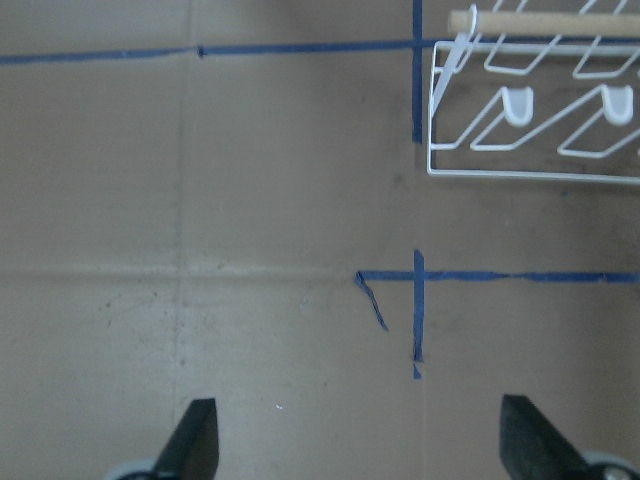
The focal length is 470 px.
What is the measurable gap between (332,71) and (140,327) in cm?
33.8

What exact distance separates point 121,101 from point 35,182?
13.1 centimetres

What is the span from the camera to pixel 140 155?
1.654ft

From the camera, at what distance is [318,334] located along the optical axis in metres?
0.47

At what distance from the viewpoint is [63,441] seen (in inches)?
19.38

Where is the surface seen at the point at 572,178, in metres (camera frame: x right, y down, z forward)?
(0.248, -0.061, 0.461)

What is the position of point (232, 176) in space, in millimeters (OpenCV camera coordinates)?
(-95, -67, 494)

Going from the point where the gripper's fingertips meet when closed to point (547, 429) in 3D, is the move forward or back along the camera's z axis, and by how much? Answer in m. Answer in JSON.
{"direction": "back", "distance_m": 0.039}

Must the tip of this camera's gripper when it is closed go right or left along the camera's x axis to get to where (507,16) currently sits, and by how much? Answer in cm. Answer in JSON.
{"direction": "right", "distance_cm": 10.9}

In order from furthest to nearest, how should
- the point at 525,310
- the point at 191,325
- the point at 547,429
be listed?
the point at 191,325 → the point at 525,310 → the point at 547,429

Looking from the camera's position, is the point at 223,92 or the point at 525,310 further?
the point at 223,92

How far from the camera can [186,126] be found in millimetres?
502

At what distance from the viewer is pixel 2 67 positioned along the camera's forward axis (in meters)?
0.53

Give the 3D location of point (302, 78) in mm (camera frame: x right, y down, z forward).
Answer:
(-21, -172, 494)

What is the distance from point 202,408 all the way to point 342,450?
14.54 inches

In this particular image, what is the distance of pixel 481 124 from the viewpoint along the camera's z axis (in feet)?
1.55

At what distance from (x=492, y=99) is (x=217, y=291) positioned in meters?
0.34

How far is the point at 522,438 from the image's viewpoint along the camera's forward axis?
12.9 cm

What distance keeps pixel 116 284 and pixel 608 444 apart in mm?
519

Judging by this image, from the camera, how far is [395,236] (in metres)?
0.47

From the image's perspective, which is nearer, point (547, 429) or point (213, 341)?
point (547, 429)

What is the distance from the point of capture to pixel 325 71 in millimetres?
492

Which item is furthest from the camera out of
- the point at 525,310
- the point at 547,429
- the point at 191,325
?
the point at 191,325

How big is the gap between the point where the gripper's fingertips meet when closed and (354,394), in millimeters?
323

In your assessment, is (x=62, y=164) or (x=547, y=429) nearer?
(x=547, y=429)

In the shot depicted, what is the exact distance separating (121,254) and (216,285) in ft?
0.36

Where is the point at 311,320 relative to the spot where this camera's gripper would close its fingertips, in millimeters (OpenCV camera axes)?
(-23, 25, 316)
